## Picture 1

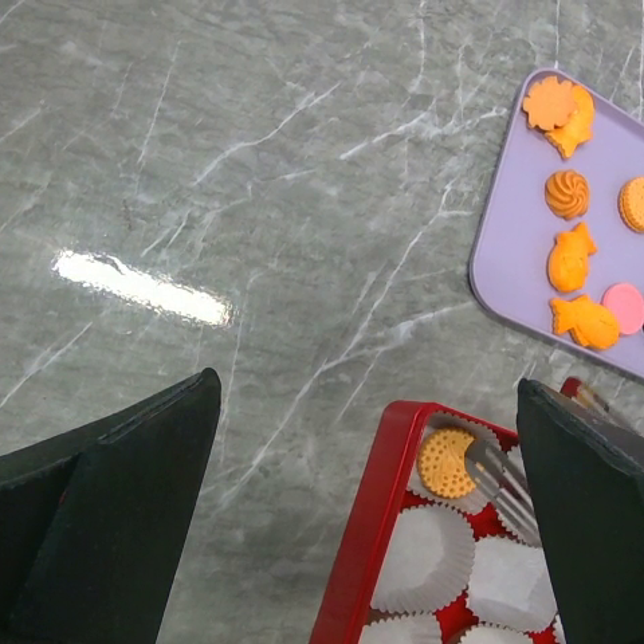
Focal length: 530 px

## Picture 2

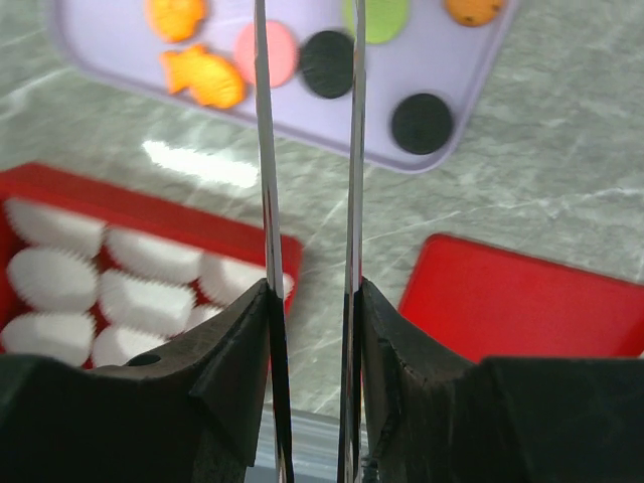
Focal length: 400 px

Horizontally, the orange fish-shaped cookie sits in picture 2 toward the left.
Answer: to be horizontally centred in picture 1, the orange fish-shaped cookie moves left.
